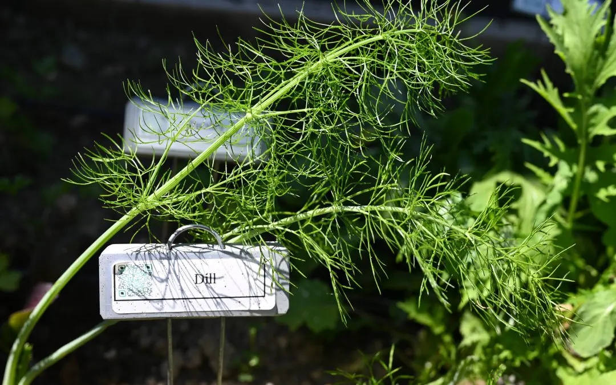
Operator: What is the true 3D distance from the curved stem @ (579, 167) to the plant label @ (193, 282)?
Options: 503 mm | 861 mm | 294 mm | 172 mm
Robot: 294 mm
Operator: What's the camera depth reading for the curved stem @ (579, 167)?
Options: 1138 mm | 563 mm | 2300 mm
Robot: 563 mm
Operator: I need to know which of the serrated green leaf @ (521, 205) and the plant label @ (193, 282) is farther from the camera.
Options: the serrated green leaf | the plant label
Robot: the serrated green leaf
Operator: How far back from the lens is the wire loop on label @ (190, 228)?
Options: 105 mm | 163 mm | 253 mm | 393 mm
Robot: 393 mm
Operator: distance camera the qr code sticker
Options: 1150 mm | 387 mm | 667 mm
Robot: 387 mm
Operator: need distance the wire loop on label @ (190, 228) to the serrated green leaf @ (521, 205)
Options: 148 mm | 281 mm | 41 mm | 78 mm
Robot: 281 mm
